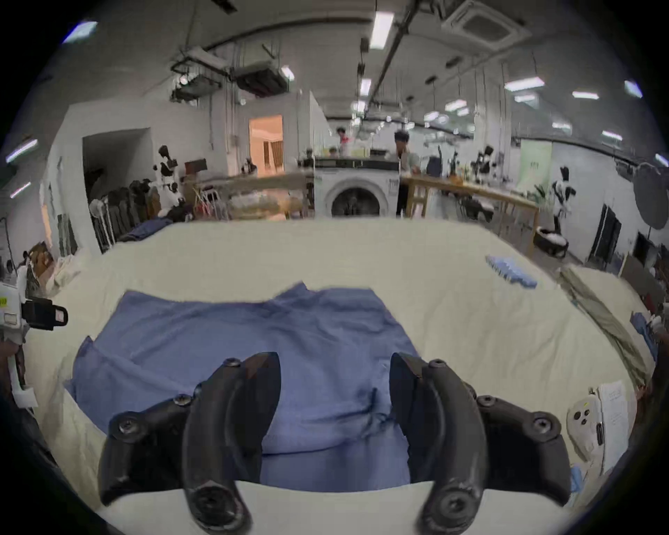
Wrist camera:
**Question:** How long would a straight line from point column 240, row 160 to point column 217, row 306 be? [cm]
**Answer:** Close to 679.5 centimetres.

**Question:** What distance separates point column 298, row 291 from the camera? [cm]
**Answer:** Estimated at 33.7 centimetres.

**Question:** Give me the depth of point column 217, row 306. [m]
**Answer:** 0.338 metres, roughly.

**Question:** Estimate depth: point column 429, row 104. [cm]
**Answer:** Somewhere near 568.3 centimetres.

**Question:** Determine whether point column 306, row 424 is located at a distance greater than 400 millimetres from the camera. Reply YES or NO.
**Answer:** NO

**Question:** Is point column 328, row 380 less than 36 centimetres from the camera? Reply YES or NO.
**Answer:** YES

